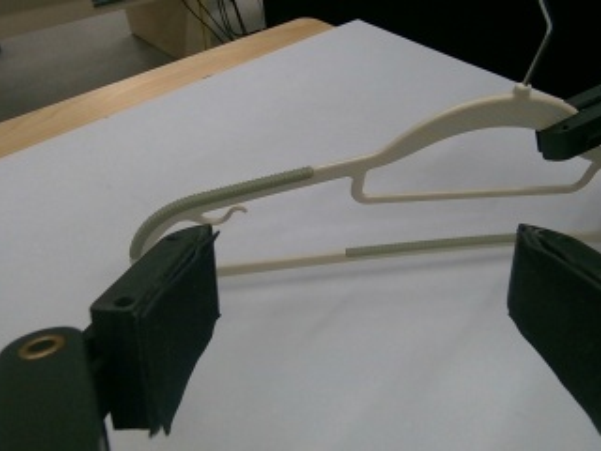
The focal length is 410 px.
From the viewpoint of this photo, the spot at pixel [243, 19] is 73.5 inches away.
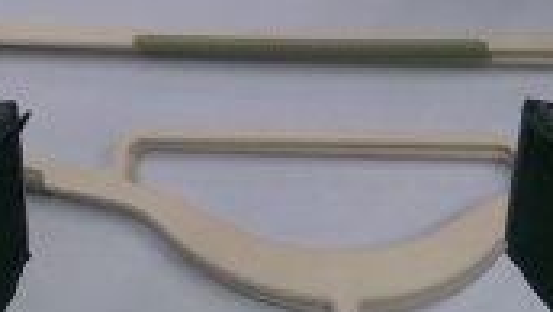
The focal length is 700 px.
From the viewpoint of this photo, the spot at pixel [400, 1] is 13.2 inches away.
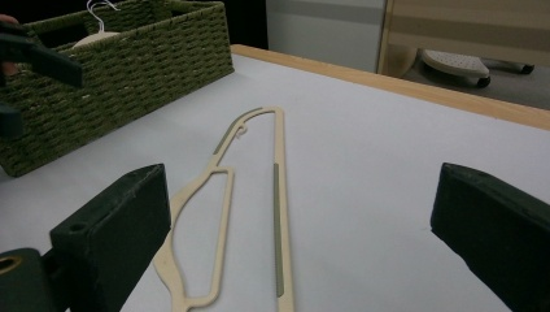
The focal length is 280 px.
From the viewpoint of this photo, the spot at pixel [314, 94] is 17.6 inches away.
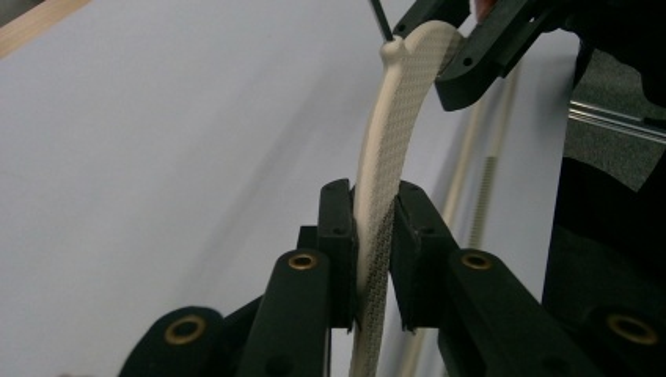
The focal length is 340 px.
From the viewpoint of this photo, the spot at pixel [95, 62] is 12.7 inches away.
